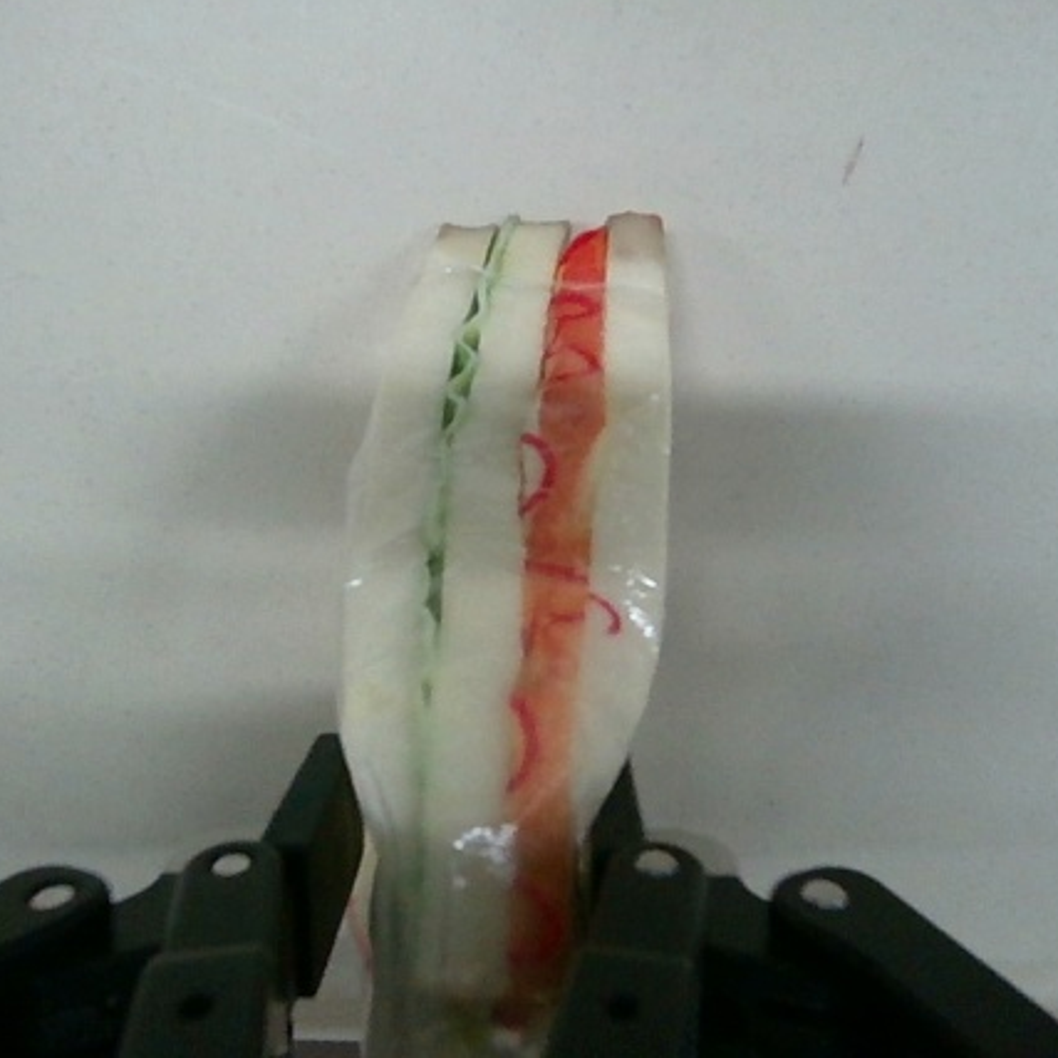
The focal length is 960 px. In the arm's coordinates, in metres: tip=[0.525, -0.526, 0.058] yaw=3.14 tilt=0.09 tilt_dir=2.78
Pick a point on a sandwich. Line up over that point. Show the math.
Sandwich: at (514, 613)
Spot straight below the gripper: (475, 784)
Offset right in the image ≈ 0.006 m
Offset up in the image ≈ 0.037 m
Image right, in the arm's axes = (cos(yaw), sin(yaw)) = (cos(3.14), sin(3.14)) = (-1.000, 0.002)
Image up, in the arm's axes = (-sin(yaw), cos(yaw)) = (-0.002, -1.000)
Move = offset right × image right + offset up × image up = 0.006 × (-1.000, 0.002) + 0.037 × (-0.002, -1.000) = (-0.006, -0.037) m
New position = tip + move = (0.525, -0.526) + (-0.006, -0.037) = (0.519, -0.563) m
Distance to move = √((-0.006)² + (-0.037)²) = 0.037 m
Lined up already (within 0.02 m)? 0.037 ≥ 0.02, so no
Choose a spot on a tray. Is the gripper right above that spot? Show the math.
Tray: at (1036, 489)
Spot straight below the gripper: (475, 784)
Offset right in the image ≈ 0.130 m
Offset up in the image ≈ 0.035 m
Image right, in the arm's axes = (cos(yaw), sin(yaw)) = (cos(3.14), sin(3.14)) = (-1.000, 0.002)
Image up, in the arm's axes = (-sin(yaw), cos(yaw)) = (-0.002, -1.000)
Move = offset right × image right + offset up × image up = 0.130 × (-1.000, 0.002) + 0.035 × (-0.002, -1.000) = (-0.130, -0.035) m
New position = tip + move = (0.525, -0.526) + (-0.130, -0.035) = (0.395, -0.561) m
Distance to move = √((-0.130)² + (-0.035)²) = 0.135 m
Lined up (within 0.02 m)? 0.135 ≥ 0.02, so no
